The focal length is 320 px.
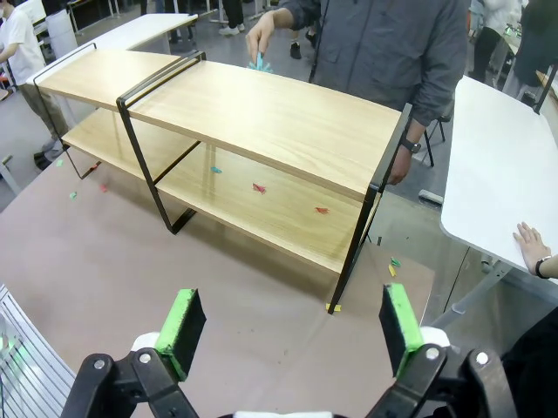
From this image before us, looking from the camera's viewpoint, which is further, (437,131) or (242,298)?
(437,131)

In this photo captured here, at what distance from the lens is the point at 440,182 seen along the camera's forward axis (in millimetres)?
1978

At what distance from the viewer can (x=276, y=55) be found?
3000 millimetres

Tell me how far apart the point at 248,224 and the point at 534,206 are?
939 millimetres

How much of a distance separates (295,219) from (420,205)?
1562mm

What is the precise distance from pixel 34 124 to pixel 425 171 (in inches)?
135.62

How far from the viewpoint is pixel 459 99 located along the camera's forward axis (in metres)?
1.21

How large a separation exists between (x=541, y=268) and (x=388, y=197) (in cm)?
132.1

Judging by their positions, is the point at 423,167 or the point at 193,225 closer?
the point at 193,225

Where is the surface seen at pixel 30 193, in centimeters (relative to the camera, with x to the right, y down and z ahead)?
(-81.5, -7.0, 80.3)

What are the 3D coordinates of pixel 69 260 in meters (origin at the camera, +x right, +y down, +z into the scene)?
(-0.525, 0.114, 0.659)

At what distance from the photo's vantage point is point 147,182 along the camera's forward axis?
0.59 meters

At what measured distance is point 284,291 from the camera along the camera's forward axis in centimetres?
63.4

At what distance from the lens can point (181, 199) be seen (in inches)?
22.75

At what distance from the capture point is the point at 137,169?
24.69 inches

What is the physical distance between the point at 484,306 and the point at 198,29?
14.352ft

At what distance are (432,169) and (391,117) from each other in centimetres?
187.8

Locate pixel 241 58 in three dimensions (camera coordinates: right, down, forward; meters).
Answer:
(-0.393, -1.596, 2.930)

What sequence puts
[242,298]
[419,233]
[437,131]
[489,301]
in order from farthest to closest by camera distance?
[437,131] → [419,233] → [489,301] → [242,298]

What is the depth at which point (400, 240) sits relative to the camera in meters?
1.68

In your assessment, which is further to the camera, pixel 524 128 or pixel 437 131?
pixel 437 131

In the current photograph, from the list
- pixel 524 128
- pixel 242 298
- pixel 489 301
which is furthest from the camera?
pixel 489 301

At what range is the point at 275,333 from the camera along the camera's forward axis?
57.6 cm
